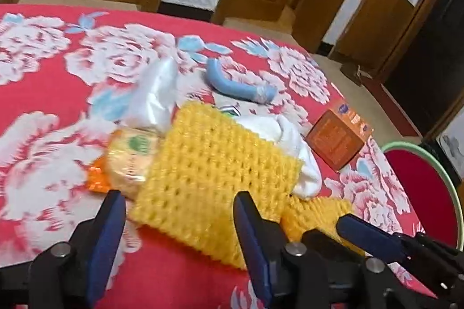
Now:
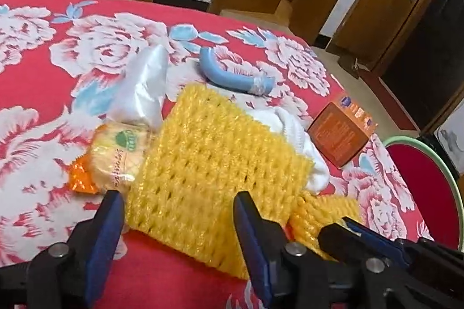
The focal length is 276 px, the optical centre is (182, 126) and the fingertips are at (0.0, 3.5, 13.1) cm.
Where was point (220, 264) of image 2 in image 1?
[225, 256]
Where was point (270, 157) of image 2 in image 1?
[262, 159]
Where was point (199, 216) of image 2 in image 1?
[204, 211]
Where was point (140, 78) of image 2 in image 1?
[152, 88]
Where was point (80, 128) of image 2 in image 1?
[97, 131]
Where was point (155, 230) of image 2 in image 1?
[165, 223]
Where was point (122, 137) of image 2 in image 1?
[135, 142]
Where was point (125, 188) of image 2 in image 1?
[137, 188]
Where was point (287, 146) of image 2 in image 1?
[276, 150]
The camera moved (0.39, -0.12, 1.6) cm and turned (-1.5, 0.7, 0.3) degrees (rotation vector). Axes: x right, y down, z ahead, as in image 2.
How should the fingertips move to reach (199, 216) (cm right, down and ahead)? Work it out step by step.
Match in image 1: (204, 211)
Lens distortion: small
Corrected for the turn = (204, 211) rotated by (1.5, -0.7, -0.3) degrees = (201, 203)
Parallax in y = 203 - 216 = -13 px
Pixels from centre = 203 - 126 = 77 px
Depth = (focal length * move down - pixels from centre * move ahead) / parallax = (276 * (-0.12) - 77 * 1.6) / (-13) = (-33.12 - 123.2) / (-13) = -156.32 / (-13) = 12.0 cm
Right of the camera = (x - centre x) * depth / focal length = (199 - 182) * 12.0 / 276 = 0.7 cm
Down from the camera = (y - centre y) * depth / focal length = (216 - 126) * 12.0 / 276 = 3.9 cm
From the fingertips = (right, down, depth) - fingertips = (0.7, 3.9, 12.0) - (0.0, 3.5, 13.1) = (0.7, 0.4, -1.1) cm
Would the fingertips close on that exact spot? yes
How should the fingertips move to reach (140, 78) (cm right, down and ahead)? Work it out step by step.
Match in image 1: (152, 88)
Lens distortion: small
Corrected for the turn = (152, 88) rotated by (1.5, -0.7, -0.3) degrees = (148, 81)
Parallax in x = 148 - 140 = 8 px, too small to triangulate
Depth by eye ≈ 16.8 cm
Right of the camera = (x - centre x) * depth / focal length = (140 - 182) * 16.8 / 276 = -2.6 cm
Down from the camera = (y - centre y) * depth / focal length = (78 - 126) * 16.8 / 276 = -2.9 cm
From the fingertips = (right, down, depth) - fingertips = (-2.6, -2.9, 16.8) - (0.0, 3.5, 13.1) = (-2.6, -6.4, 3.7) cm
Would the fingertips close on that exact spot? no
